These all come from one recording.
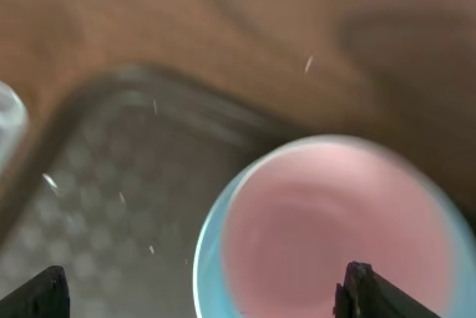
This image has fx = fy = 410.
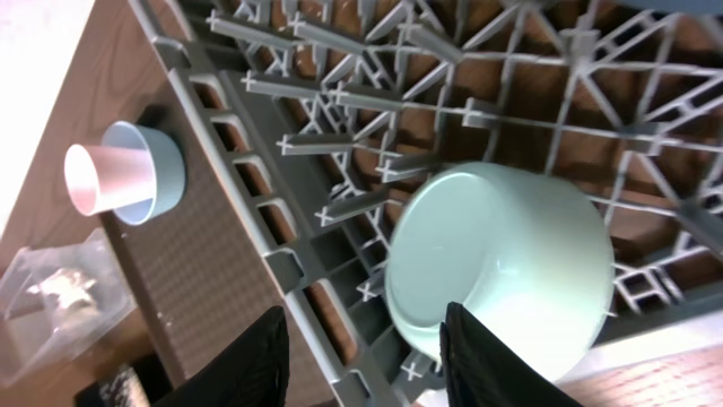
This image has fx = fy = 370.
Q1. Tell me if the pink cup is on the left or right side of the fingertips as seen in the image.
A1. left

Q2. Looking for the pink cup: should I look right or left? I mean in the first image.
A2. right

